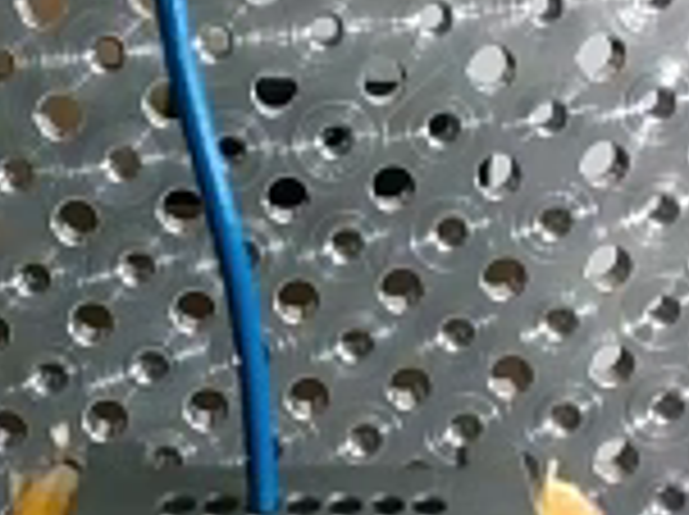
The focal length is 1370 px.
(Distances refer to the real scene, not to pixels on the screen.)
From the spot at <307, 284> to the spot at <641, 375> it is 68 mm.
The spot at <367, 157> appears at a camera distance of 258 mm.
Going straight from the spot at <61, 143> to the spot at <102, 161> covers 8 mm.
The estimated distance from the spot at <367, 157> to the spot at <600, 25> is 48 mm.
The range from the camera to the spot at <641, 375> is 273 mm.
